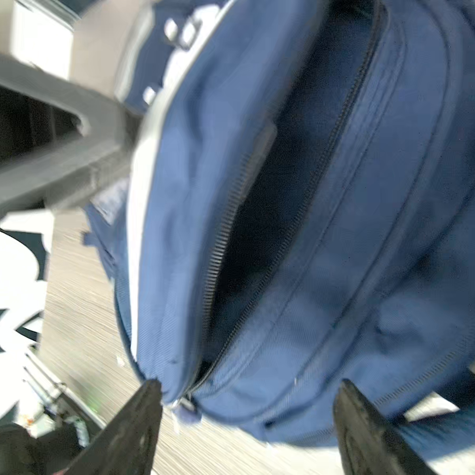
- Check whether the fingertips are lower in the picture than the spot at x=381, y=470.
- No.
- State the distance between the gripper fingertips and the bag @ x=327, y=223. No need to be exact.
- From the fingertips, the distance to the bag @ x=327, y=223 comes to 0.08 metres.
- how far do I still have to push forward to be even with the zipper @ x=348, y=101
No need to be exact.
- The along-axis distance from the fingertips to the zipper @ x=348, y=101 works out to 0.08 metres.
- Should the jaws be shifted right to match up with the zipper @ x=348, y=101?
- yes
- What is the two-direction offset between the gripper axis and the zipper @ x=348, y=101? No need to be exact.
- To center the zipper @ x=348, y=101 on the tool axis, the gripper moves 0.05 metres right and 0.08 metres up.
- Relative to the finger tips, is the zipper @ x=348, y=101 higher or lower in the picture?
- The zipper @ x=348, y=101 is higher in the picture.
